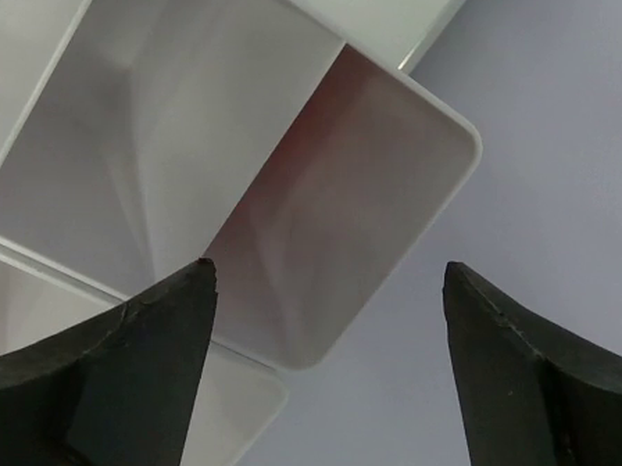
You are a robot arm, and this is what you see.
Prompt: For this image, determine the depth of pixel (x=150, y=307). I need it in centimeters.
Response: 10.9

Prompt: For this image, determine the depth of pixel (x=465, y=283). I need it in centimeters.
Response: 12.1

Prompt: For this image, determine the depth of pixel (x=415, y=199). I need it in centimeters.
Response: 16.7

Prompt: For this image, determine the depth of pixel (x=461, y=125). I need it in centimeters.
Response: 15.1

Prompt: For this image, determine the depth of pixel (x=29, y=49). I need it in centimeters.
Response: 14.5

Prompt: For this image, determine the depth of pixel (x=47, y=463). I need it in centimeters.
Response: 7.3

